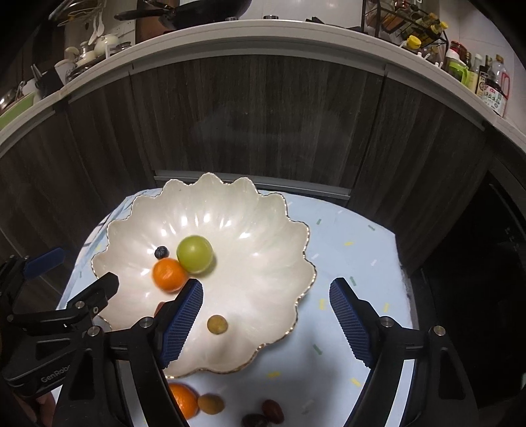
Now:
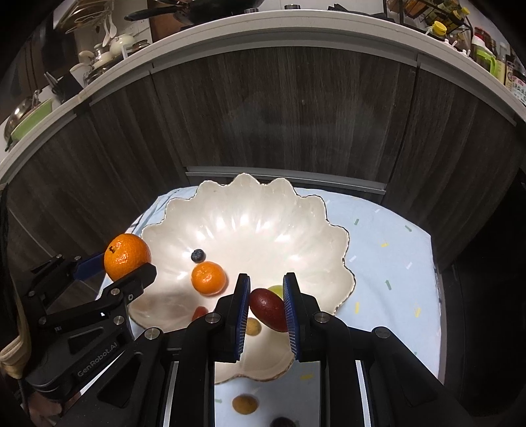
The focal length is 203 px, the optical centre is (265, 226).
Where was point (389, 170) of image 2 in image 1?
[353, 176]
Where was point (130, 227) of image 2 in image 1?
[97, 227]
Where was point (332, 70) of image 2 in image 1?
[300, 78]
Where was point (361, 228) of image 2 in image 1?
[324, 227]
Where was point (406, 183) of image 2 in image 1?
[370, 188]
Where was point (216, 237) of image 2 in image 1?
[179, 234]
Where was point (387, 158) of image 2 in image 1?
[351, 164]
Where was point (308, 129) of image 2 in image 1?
[274, 135]
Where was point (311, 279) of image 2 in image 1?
[273, 275]
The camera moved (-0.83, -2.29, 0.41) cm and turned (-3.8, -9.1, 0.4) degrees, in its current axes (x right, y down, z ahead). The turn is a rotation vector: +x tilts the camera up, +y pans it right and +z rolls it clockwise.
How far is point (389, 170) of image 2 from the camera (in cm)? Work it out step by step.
In image 1: (353, 176)
Lens distortion: too large to triangulate
Estimated depth ≈ 41.4 cm
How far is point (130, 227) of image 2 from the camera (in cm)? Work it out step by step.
In image 1: (97, 227)
Lens distortion: too large to triangulate
Estimated depth ≈ 36.6 cm
